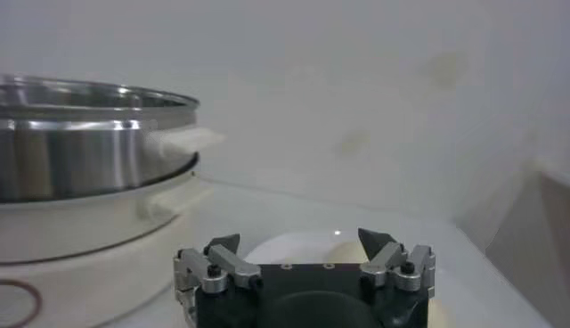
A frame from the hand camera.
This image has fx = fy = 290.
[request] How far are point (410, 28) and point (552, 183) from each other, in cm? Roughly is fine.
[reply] It's about 45 cm.
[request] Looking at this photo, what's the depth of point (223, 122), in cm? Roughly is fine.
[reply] Its depth is about 66 cm.
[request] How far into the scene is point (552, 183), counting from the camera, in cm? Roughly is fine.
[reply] It's roughly 62 cm from the lens.
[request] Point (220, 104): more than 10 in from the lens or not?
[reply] yes
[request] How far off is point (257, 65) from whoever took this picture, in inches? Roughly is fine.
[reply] Around 25 in.
